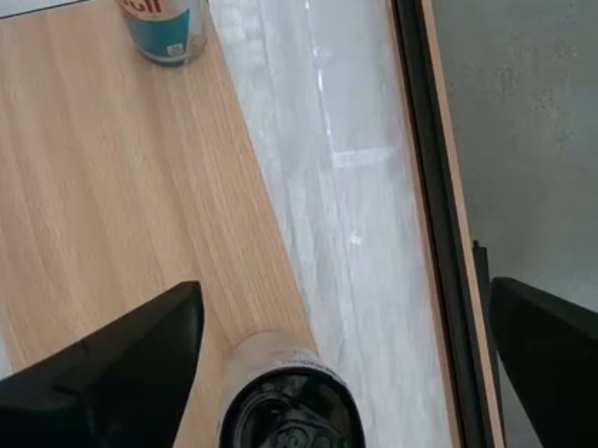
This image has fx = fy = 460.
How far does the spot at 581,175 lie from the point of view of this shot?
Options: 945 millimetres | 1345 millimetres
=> 1345 millimetres
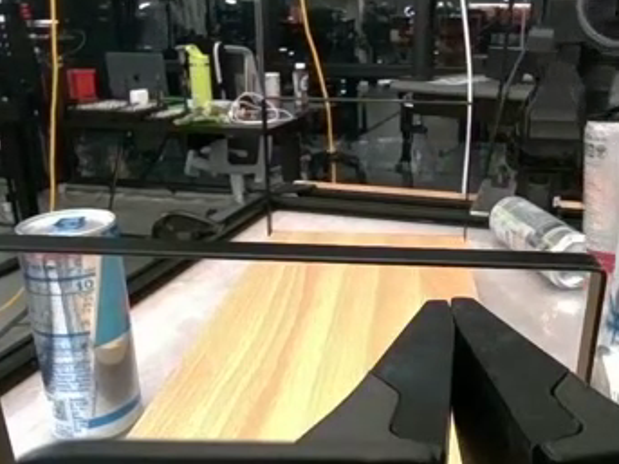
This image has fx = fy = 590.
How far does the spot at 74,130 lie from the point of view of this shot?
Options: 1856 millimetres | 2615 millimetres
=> 2615 millimetres
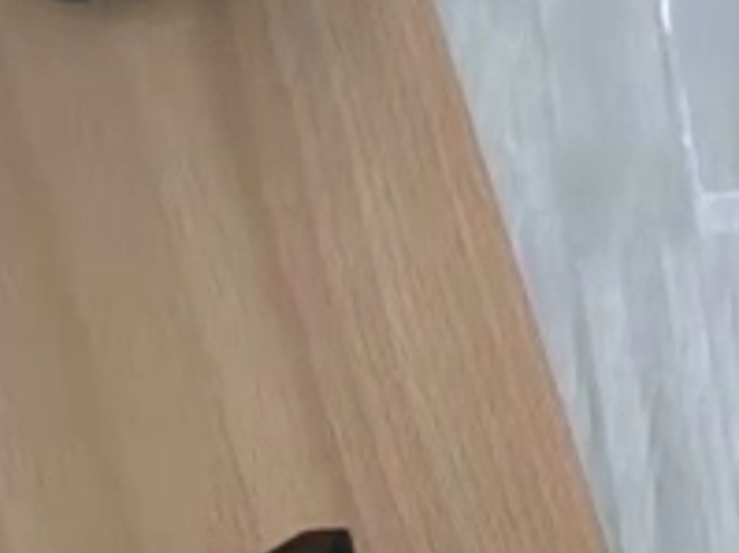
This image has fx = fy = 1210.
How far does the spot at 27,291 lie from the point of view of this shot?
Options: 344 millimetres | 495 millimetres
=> 344 millimetres
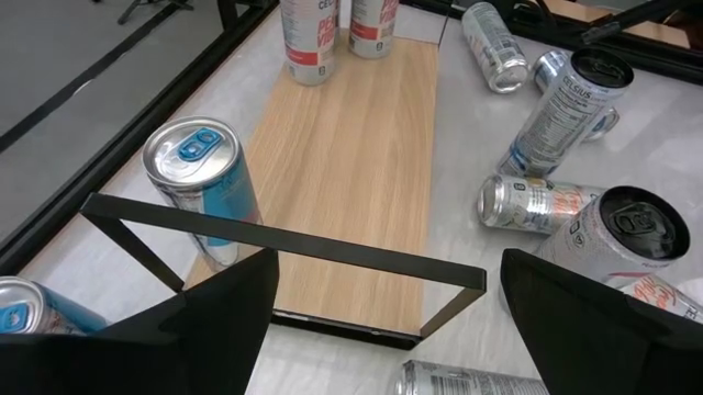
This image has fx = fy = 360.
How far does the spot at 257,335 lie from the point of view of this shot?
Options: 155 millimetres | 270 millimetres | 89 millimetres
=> 89 millimetres
